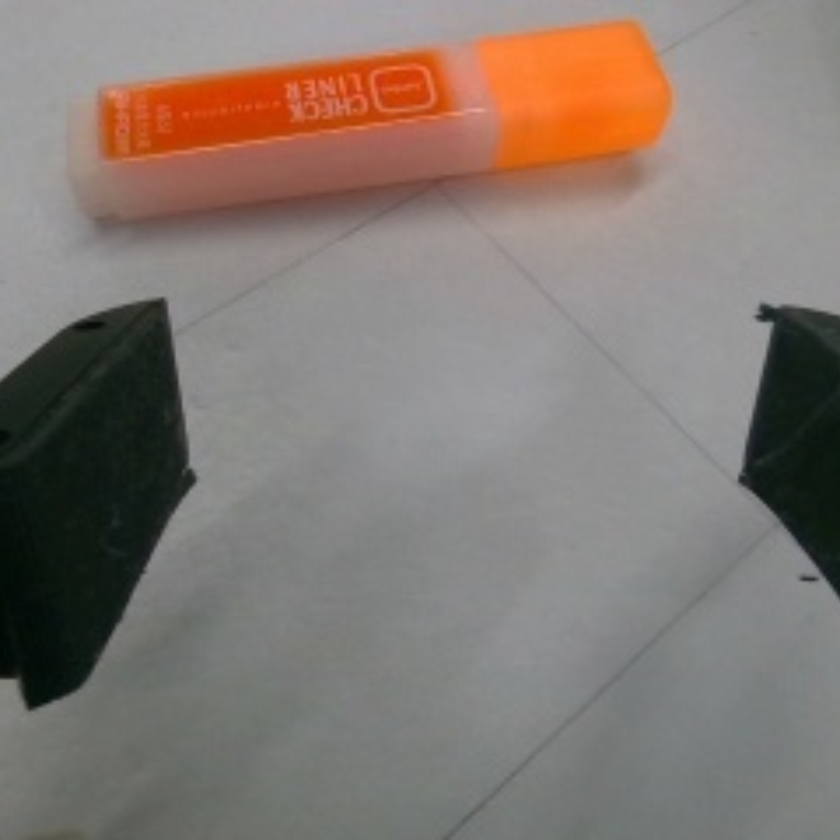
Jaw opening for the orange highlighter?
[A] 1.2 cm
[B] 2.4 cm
[B] 2.4 cm
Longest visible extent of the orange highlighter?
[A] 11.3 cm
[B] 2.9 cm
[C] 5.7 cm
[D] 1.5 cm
[A] 11.3 cm
